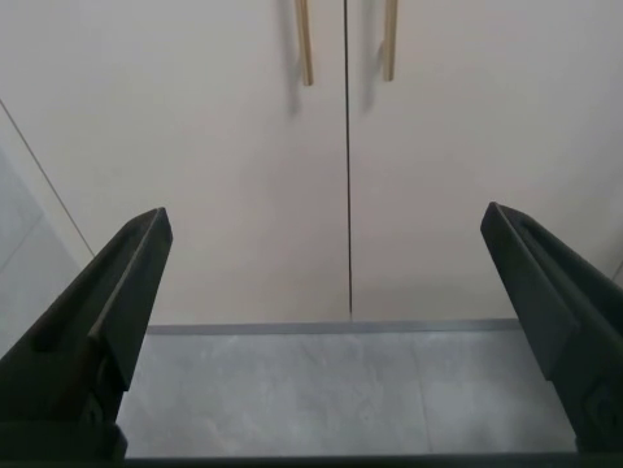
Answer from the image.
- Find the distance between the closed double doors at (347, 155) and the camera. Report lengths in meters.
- ~0.531 m.
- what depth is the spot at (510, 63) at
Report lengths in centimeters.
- ~44.6 cm.
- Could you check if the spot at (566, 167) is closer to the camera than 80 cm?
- Yes.
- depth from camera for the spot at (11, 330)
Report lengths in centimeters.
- ~54.8 cm.
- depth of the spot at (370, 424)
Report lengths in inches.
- ~30.4 in.
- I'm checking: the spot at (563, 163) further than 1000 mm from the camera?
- No.
